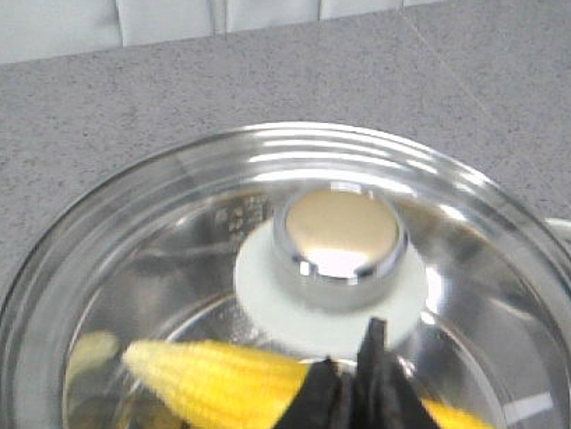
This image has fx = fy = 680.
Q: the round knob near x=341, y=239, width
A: roughly 4.2 cm
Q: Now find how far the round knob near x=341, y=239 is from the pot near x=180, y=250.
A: roughly 13.2 cm
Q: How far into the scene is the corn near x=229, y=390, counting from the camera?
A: roughly 30.2 cm
